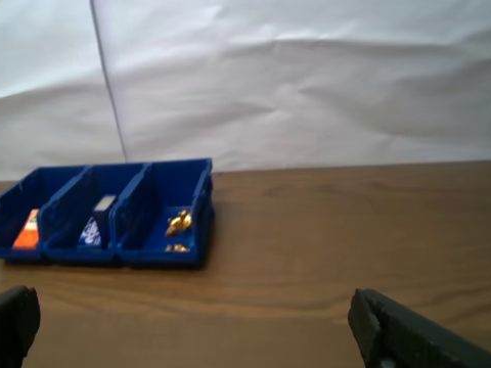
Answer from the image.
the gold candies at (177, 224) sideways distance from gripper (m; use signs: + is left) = 0.034
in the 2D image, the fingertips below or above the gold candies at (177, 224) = below
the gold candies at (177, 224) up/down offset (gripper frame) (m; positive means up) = -0.194
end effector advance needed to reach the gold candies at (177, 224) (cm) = 31.3
